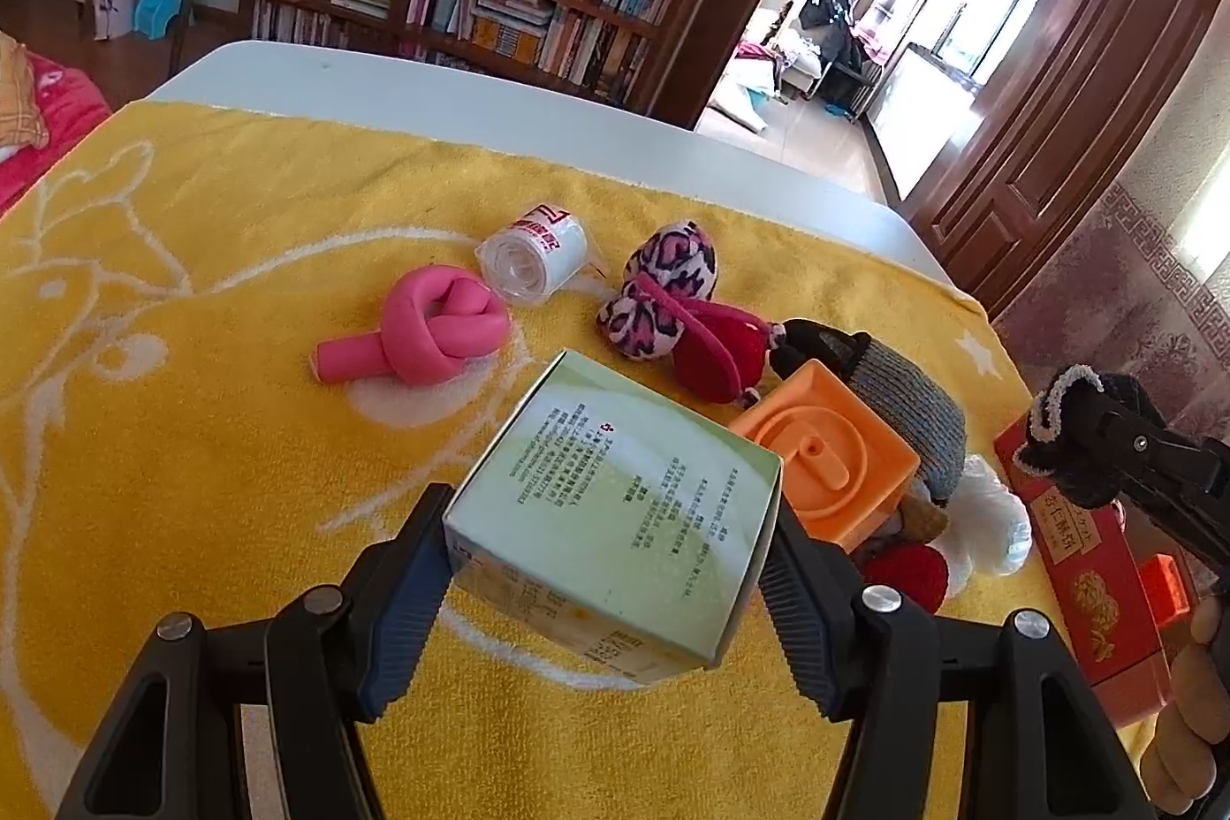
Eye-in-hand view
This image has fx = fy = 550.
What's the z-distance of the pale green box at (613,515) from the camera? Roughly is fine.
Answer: 3 inches
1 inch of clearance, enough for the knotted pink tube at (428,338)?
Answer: no
